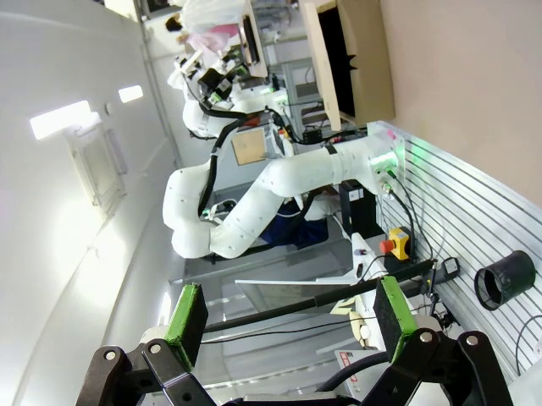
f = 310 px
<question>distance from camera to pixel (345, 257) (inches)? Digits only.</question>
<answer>151.5</answer>
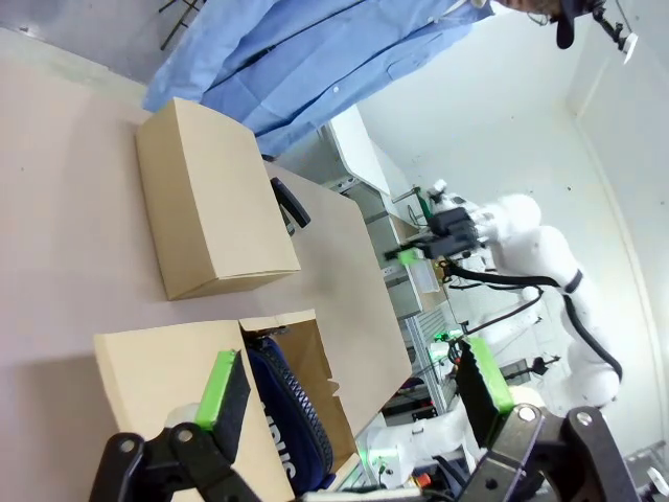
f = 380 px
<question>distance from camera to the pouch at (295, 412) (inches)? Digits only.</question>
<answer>15.7</answer>
